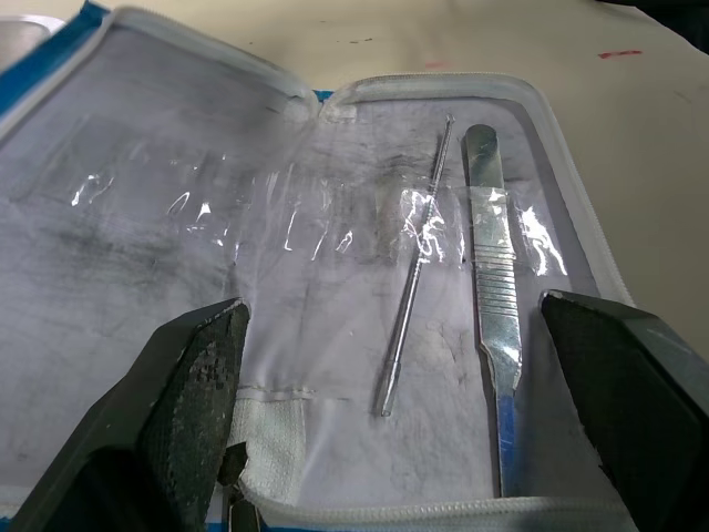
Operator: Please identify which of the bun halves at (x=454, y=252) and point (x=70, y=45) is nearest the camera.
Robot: no bun halves in view
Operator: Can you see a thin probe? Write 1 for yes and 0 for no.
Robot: 1
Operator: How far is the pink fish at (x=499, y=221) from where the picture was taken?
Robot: pink fish not found
